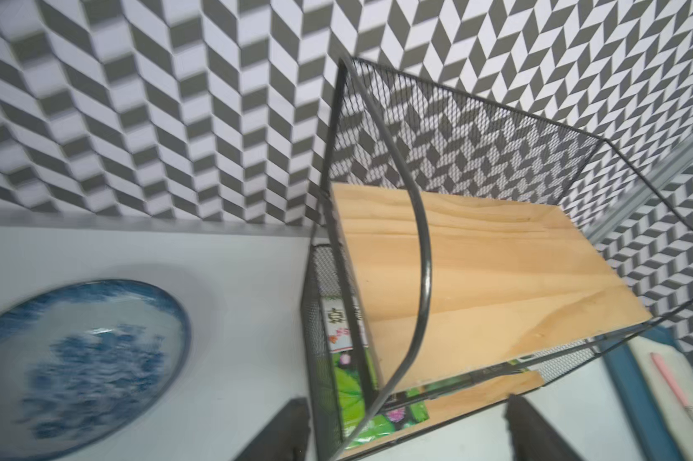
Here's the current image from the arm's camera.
Input: Estimate how much forward motion is left before the fingertips come level with the blue-and-white bowl at (x=73, y=367).
Output: approx. 8.5 cm
Input: To center the gripper on the blue-and-white bowl at (x=73, y=367), go left or right?
Output: left
